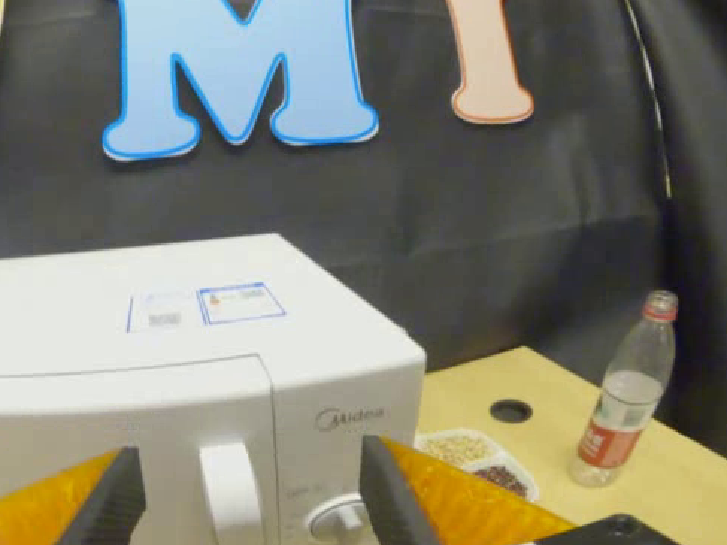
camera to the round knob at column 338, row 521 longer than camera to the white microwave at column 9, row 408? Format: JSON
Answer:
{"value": true}
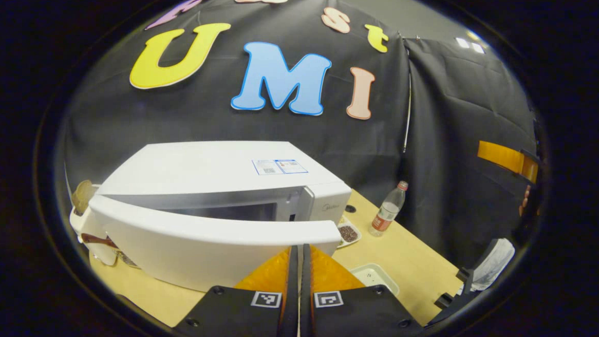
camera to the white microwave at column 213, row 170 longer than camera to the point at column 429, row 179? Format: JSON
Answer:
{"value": false}
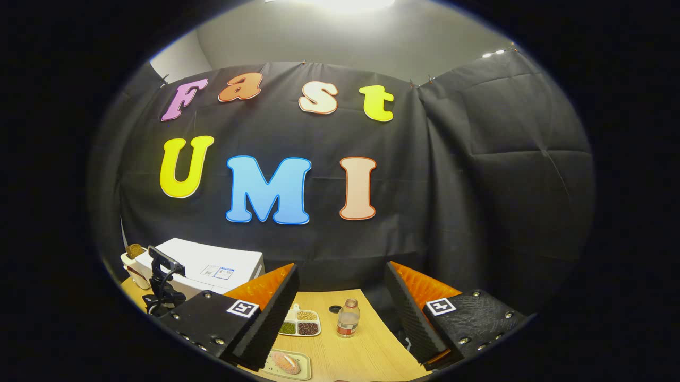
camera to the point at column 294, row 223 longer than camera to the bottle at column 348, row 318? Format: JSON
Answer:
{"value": true}
